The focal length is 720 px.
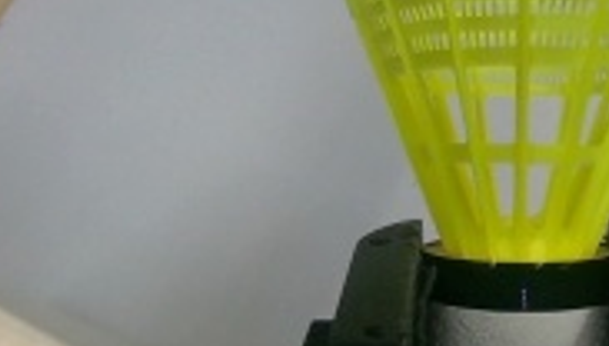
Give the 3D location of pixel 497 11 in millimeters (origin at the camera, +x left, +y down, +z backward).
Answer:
(-18, -15, -68)

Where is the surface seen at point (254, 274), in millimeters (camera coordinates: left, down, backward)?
(22, 47, -342)

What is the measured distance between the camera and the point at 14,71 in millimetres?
429

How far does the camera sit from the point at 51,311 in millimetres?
367

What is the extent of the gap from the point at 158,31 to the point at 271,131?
9.1 cm

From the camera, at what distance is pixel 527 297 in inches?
3.12

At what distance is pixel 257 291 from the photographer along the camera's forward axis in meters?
0.338

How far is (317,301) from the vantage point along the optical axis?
0.327 m

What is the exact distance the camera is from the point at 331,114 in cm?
36.1

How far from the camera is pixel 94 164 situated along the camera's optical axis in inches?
15.42

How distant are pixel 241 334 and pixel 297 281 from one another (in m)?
0.035

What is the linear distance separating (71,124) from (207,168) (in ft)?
0.269

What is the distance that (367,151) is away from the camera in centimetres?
34.7

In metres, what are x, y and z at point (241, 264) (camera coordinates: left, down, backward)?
(0.028, 0.043, -0.346)

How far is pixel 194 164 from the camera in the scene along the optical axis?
14.72 inches
